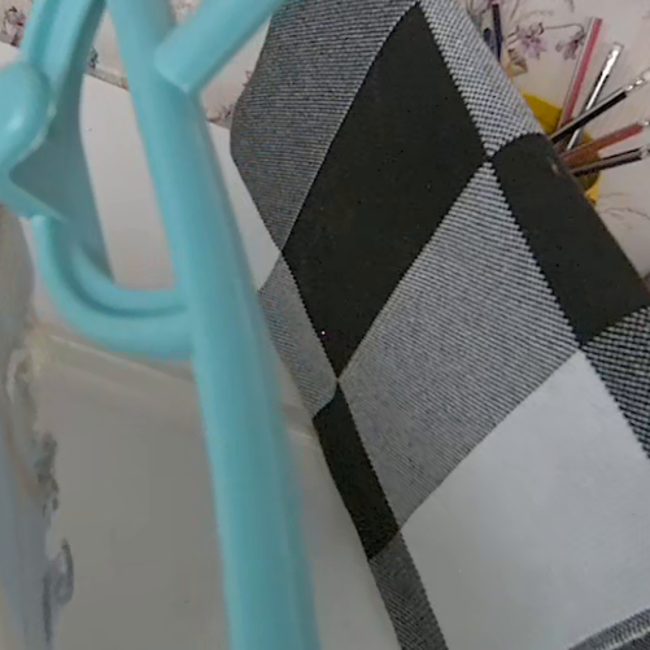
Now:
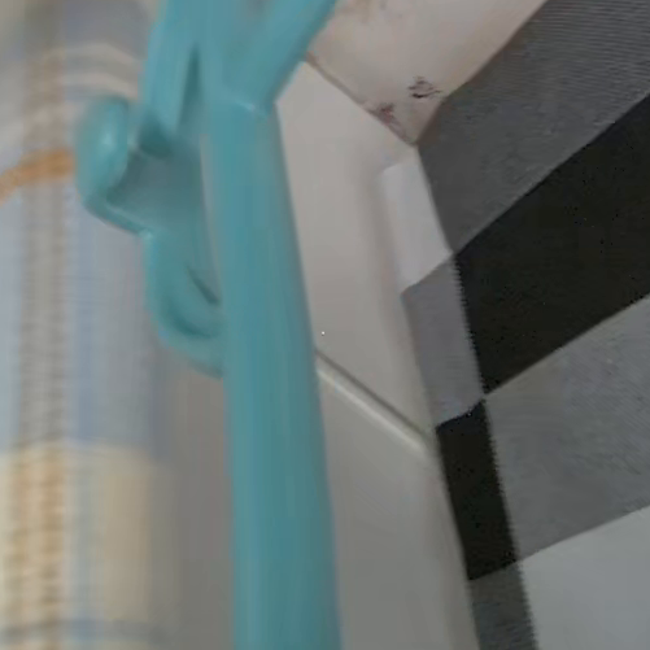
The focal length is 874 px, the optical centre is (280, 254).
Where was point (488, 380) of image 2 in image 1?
[336, 363]
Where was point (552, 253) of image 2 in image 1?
[349, 227]
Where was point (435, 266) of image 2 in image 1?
[272, 264]
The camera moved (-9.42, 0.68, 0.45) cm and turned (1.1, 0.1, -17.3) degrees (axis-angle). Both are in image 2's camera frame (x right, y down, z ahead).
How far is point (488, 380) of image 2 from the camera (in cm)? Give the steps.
Match in image 1: (336, 363)
Lens distortion: small, but non-square pixels can throw off triangulation
Estimated depth ~ 44.4 cm
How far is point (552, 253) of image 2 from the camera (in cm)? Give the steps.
Match in image 1: (349, 227)
Lens distortion: small
Without the rotation = (349, 227) rotated by (-1.1, -0.1, 17.3) degrees = (350, 265)
Parallax in x = 350 - 552 = -202 px
Pixels from centre = 350 - 280 = 70 px
Depth = (focal length * move right - pixels from centre * move ahead) / parallax = (874 * (-9.42) - 70 * 0.45) / (-202) = (-8233.08 - 31.5) / (-202) = -8264.58 / (-202) = 40.9 cm
